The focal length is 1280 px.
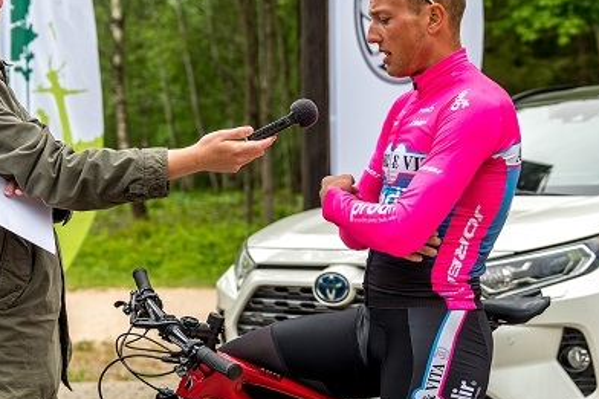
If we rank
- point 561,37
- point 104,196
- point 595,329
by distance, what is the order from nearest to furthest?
point 104,196
point 595,329
point 561,37

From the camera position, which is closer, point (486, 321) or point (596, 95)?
point (486, 321)

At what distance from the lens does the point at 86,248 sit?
2109 cm

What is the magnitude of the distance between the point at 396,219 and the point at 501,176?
306mm

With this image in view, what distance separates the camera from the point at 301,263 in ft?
17.6

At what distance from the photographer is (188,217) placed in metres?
27.3

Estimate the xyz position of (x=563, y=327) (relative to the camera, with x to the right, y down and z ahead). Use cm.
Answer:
(101, 49, 490)

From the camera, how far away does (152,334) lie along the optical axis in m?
9.45

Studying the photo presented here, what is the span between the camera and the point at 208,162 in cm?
297

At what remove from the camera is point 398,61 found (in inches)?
129

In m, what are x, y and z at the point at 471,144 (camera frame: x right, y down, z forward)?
(0.41, -0.13, 3.06)

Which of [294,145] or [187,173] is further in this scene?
[294,145]

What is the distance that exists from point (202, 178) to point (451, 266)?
52807 mm

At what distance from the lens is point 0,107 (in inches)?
119

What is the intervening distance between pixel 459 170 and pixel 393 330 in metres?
0.48

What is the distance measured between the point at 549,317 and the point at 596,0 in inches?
912

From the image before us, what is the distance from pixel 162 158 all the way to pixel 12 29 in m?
4.60

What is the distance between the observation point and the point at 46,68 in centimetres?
736

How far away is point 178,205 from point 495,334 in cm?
2677

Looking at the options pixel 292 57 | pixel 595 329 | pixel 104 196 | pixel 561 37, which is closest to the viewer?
pixel 104 196

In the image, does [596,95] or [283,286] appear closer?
[283,286]

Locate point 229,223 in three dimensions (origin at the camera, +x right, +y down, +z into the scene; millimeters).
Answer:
(-1374, 484, 25480)

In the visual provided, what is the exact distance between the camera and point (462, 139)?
3059 mm
